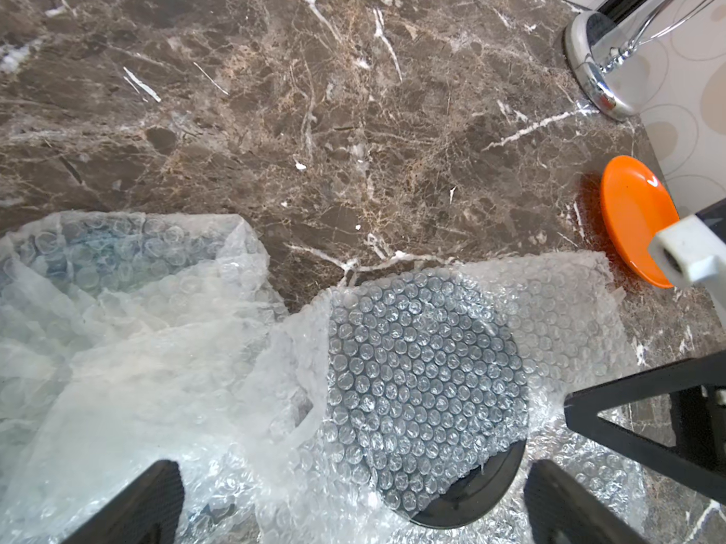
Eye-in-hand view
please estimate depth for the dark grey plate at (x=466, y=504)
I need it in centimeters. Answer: 21.3 cm
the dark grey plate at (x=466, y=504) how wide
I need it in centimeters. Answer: 2.5 cm
